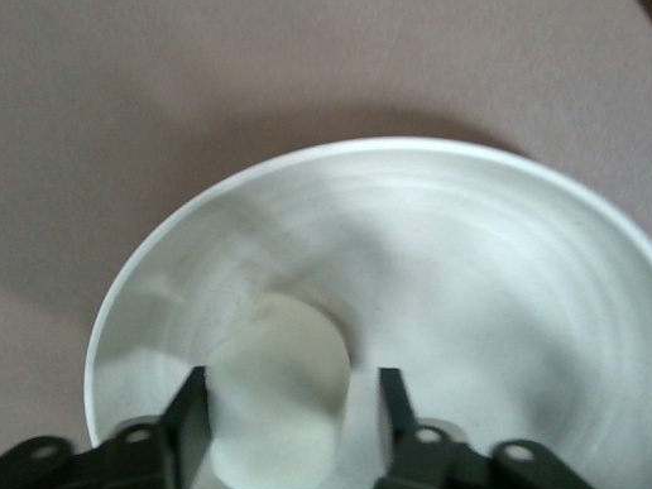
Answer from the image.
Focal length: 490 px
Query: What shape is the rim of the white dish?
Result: Curved, like a circle
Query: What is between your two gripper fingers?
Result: A pale, smooth object
Query: What's the camera's distance to the plate at (488,286)? Roughly is fine.
Result: Somewhere near 16 centimeters.
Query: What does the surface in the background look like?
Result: It is a plain greyish-brown surface.
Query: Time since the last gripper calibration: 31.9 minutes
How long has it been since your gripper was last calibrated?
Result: It has been 31.9 minutes since the last calibration.
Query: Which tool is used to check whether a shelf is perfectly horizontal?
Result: A spirit level
